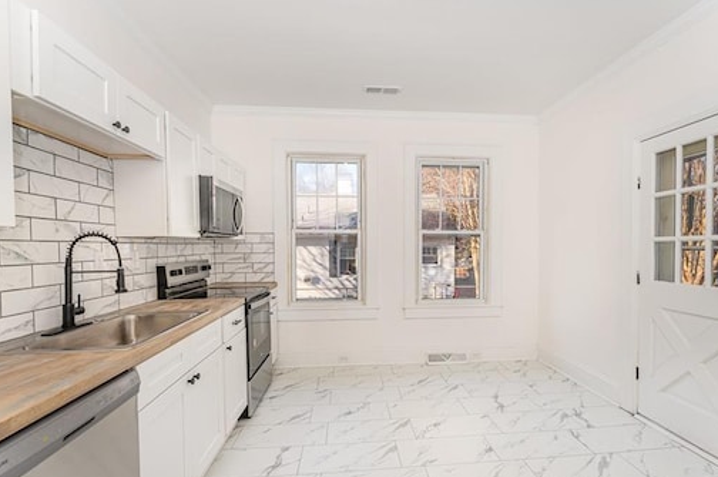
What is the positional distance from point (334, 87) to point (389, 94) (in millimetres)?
530

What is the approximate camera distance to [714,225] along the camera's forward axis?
208 centimetres

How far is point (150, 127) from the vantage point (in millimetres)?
2170

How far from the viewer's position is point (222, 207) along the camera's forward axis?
304 cm

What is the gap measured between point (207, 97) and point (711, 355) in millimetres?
4426

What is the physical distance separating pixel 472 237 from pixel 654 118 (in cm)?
201

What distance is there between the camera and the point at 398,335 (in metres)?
4.00

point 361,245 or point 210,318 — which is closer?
point 210,318

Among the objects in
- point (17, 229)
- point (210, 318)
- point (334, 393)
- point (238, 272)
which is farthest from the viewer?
point (238, 272)

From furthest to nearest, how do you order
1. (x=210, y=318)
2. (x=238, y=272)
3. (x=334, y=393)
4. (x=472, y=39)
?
1. (x=238, y=272)
2. (x=334, y=393)
3. (x=472, y=39)
4. (x=210, y=318)

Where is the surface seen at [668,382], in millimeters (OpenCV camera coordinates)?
(2107, 977, 2343)

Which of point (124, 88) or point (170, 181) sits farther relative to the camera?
point (170, 181)

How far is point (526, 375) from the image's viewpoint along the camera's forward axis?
351 cm

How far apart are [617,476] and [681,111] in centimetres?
225

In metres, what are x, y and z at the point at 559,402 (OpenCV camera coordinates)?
(1.63, 1.33, 2.86)

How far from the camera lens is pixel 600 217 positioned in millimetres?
3045

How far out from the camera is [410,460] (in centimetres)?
216

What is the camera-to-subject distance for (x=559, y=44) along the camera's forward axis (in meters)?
2.65

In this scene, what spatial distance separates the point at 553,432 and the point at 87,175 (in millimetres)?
3274

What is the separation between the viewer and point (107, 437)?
121cm

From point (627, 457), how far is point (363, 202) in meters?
3.03

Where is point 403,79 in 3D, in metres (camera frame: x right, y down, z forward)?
(0.40, -1.36, 3.23)

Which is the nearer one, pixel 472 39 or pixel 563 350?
pixel 472 39
